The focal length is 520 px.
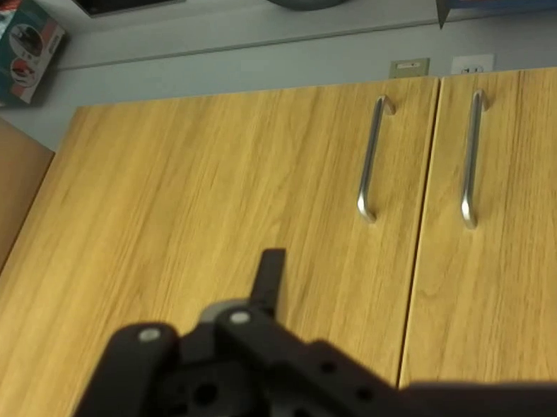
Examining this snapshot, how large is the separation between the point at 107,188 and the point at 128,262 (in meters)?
0.103

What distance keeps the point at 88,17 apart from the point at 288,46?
0.582 m

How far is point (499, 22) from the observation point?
84.6cm

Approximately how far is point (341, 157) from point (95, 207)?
0.280 meters

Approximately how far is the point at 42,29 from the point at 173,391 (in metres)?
1.440

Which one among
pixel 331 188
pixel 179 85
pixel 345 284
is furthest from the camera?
pixel 179 85

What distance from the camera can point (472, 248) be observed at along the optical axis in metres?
0.365

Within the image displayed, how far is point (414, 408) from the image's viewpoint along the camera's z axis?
0.078 m

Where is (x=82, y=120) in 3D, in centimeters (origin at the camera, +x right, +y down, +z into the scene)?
(-23.3, -10.6, 64.2)

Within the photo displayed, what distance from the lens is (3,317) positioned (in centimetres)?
56.3

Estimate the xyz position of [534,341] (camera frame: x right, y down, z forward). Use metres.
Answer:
(0.165, 0.086, 0.323)

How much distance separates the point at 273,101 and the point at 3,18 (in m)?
1.066

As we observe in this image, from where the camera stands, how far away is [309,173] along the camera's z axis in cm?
45.9

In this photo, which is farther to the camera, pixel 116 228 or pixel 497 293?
pixel 116 228

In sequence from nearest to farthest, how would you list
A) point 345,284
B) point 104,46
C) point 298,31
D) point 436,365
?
point 436,365
point 345,284
point 298,31
point 104,46

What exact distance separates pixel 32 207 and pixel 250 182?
288 millimetres

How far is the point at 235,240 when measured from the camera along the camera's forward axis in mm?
467

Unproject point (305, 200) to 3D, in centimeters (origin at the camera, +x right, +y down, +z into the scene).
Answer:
(2.4, -0.7, 44.9)

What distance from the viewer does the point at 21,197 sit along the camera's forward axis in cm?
61.1

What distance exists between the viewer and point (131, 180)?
22.17 inches

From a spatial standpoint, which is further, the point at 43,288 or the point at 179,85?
the point at 179,85

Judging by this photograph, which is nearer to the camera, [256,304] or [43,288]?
[256,304]

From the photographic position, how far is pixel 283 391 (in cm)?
9.2
